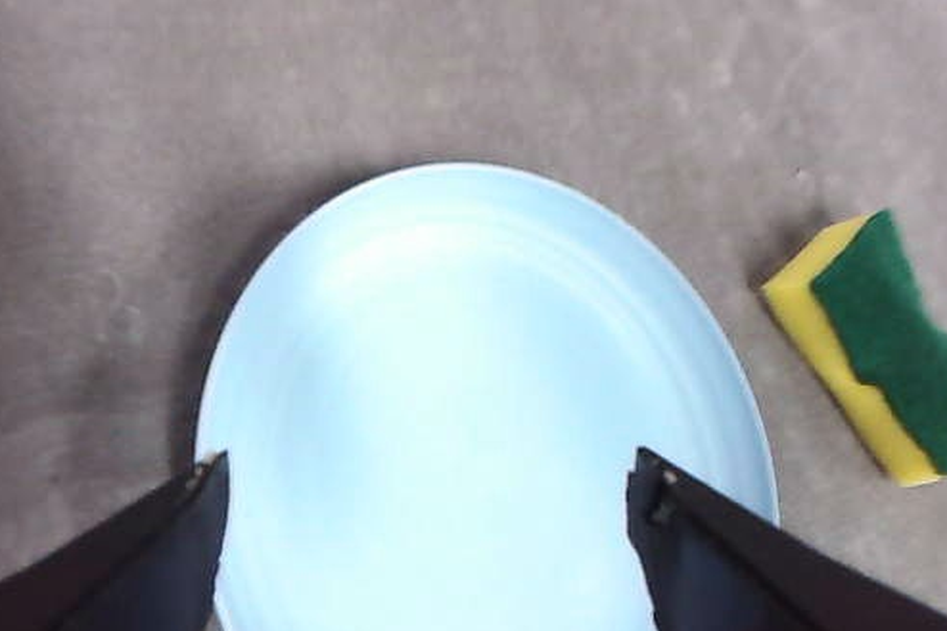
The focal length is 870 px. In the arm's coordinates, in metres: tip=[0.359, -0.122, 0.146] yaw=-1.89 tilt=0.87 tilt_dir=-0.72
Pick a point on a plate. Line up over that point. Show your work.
Plate: pixel (447, 361)
Spot straight below the gripper: (232, 578)
Gap right in the picture ~ 0.065 m
Gap up in the picture ~ 0.072 m
Picture right, in the arm's axes = (cos(yaw), sin(yaw)) = (cos(-1.89), sin(-1.89)) = (-0.314, -0.949)
Picture up, in the arm's axes = (-sin(yaw), cos(yaw)) = (0.949, -0.314)
Move = gap right * picture right + gap up * picture up = 0.065 * (-0.314, -0.949) + 0.072 * (0.949, -0.314) = (0.048, -0.084) m
Goal = tip + move = (0.359, -0.122) + (0.048, -0.084) = (0.407, -0.206) m
Length of the move = sqrt(0.048**2 + (-0.084)**2) = 0.097 m
Lined up to begin with (within 0.02 m)? 0.097 >= 0.02, so no
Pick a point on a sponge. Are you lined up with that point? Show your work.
Sponge: pixel (921, 397)
Spot straight below the gripper: (232, 578)
Gap right in the picture ~ 0.268 m
Gap up in the picture ~ 0.079 m
Picture right, in the arm's axes = (cos(yaw), sin(yaw)) = (cos(-1.89), sin(-1.89)) = (-0.314, -0.949)
Picture up, in the arm's axes = (-sin(yaw), cos(yaw)) = (0.949, -0.314)
Move = gap right * picture right + gap up * picture up = 0.268 * (-0.314, -0.949) + 0.079 * (0.949, -0.314) = (-0.009, -0.279) m
Goal = tip + move = (0.359, -0.122) + (-0.009, -0.279) = (0.350, -0.401) m
Length of the move = sqrt((-0.009)**2 + (-0.279)**2) = 0.279 m
Lined up (within 0.02 m)? 0.279 >= 0.02, so no
